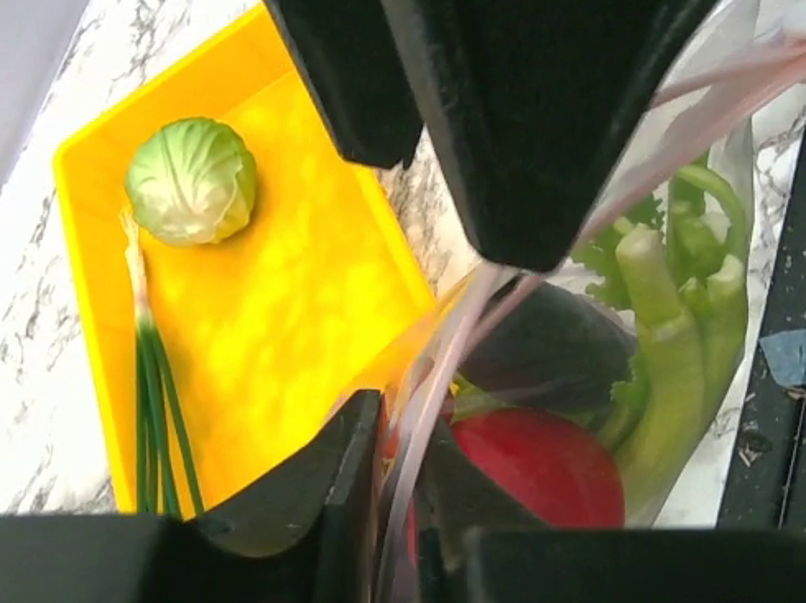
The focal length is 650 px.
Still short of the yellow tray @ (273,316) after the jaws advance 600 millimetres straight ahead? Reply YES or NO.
NO
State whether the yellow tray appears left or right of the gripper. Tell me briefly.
Confirmed: left.
